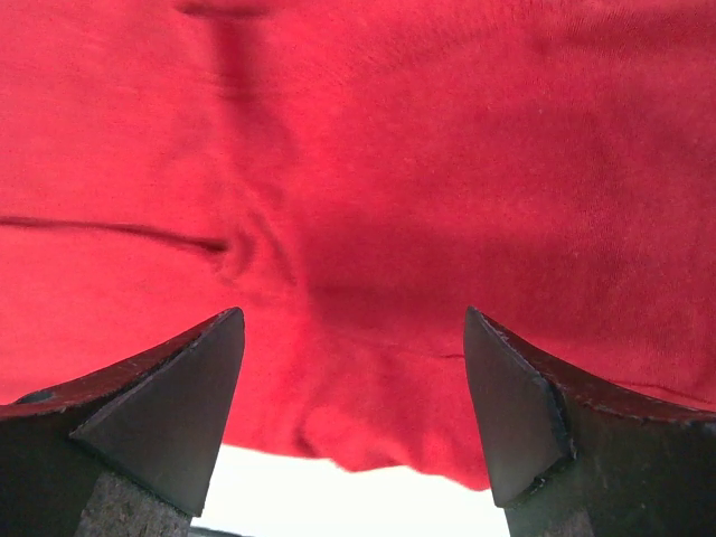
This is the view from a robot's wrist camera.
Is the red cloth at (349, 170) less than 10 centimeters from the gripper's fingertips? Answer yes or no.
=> yes
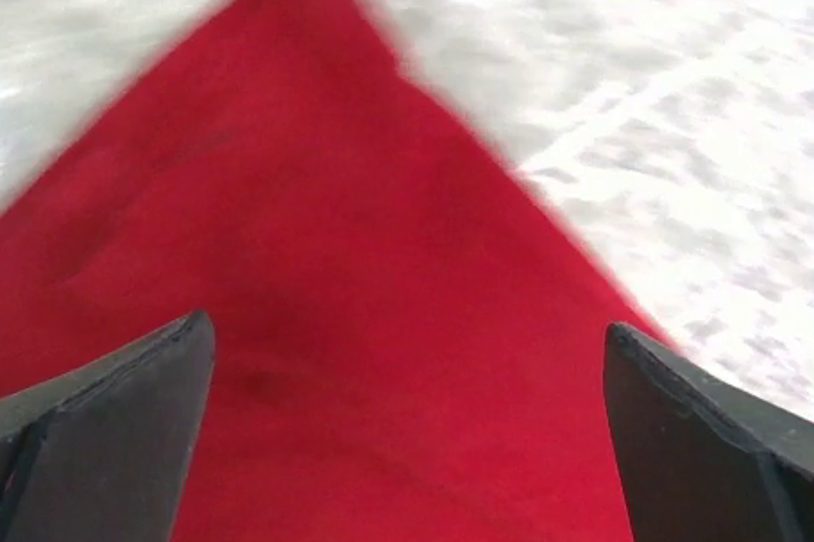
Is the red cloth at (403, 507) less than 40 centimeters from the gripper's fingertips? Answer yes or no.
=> yes
